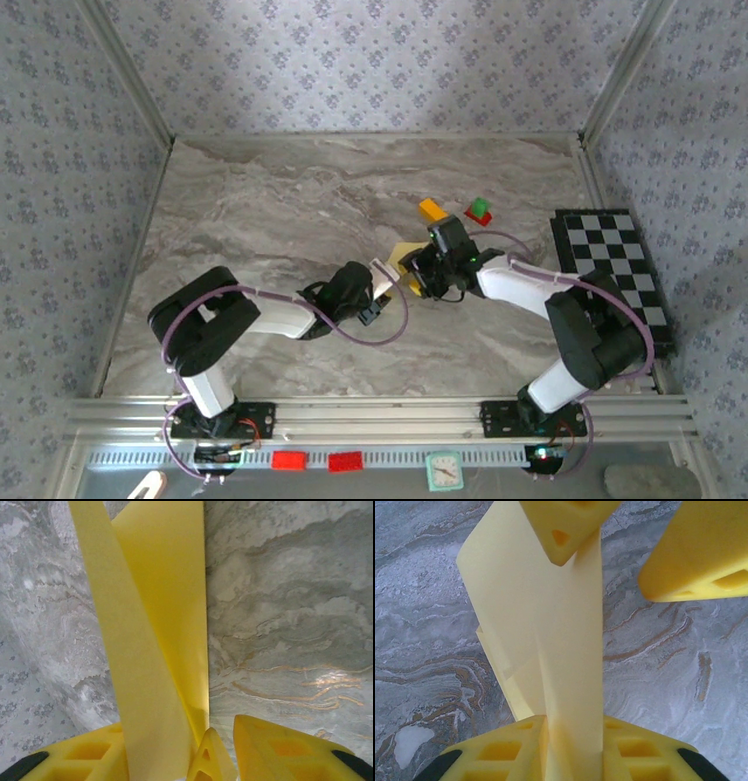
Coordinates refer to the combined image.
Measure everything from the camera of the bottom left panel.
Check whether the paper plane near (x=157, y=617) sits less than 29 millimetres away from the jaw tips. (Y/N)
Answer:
N
